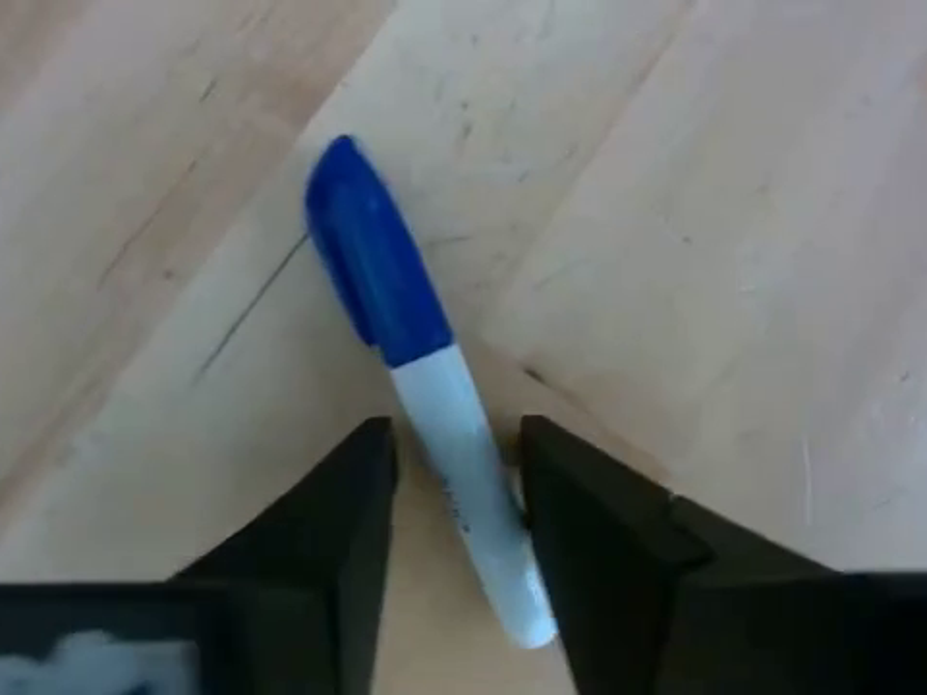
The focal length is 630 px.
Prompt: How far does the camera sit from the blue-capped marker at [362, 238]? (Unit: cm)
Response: That's 9.3 cm.

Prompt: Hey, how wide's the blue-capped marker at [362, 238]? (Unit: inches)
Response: Approximately 0.4 in.

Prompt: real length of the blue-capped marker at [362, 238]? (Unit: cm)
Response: My estimate is 8.3 cm.

